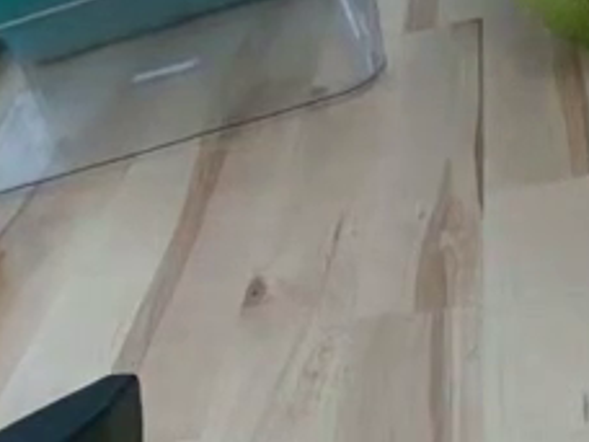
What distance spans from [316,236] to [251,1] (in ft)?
0.432

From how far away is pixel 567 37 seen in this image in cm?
37.5

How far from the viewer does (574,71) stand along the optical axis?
1.207 ft

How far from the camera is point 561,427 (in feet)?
0.726

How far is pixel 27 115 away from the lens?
42.2 cm

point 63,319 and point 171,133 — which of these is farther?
point 171,133

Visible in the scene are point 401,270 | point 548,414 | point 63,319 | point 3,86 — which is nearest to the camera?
point 548,414

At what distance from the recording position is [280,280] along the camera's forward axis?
0.311 m

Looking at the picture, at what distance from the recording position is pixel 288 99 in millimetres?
426

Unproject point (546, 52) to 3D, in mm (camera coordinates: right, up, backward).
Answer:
(118, 78, -389)

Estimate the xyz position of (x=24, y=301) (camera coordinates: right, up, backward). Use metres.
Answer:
(-0.112, -0.034, -0.353)

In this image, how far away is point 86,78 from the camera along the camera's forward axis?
41.2cm

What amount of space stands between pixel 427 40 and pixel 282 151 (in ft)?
0.353

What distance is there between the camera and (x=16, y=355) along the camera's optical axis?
0.323 m

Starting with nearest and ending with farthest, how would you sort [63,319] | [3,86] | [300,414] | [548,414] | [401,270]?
[548,414], [300,414], [401,270], [63,319], [3,86]

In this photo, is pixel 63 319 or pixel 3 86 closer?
pixel 63 319

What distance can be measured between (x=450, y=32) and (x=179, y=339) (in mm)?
231

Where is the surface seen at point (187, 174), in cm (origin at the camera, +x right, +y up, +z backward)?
(-5.0, 2.1, -39.7)

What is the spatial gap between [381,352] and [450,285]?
0.119 feet

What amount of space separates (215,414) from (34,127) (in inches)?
8.73

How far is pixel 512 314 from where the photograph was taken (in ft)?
0.856

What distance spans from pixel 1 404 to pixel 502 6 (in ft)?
1.031

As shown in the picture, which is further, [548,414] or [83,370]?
[83,370]
